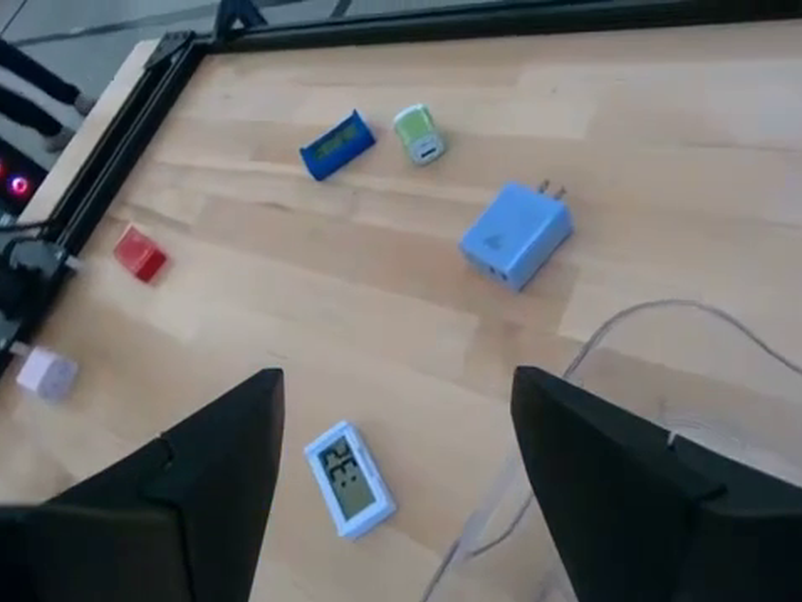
If a scanner bar swept this photo starting at its right side, which would it pass over later, the small red block at <141, 257> or the blue block at <520, 228>?
Options: the small red block | the blue block
-> the small red block
Excluding the object nearer the right edge of the view, which one remains, the blue block at <520, 228> or the small red block at <141, 257>?
Options: the small red block | the blue block
-> the small red block
